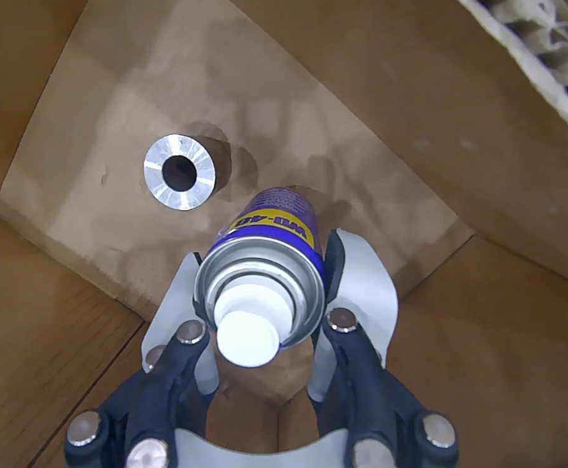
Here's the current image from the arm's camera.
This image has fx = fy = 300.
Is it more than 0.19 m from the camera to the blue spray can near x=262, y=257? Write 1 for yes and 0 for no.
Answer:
0
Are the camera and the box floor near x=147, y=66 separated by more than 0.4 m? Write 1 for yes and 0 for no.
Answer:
0
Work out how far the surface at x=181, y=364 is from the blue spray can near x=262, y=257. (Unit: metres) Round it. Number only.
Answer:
0.04
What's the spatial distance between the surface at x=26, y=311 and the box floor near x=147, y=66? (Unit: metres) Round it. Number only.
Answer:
0.17
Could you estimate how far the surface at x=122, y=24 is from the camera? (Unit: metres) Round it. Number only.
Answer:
0.18
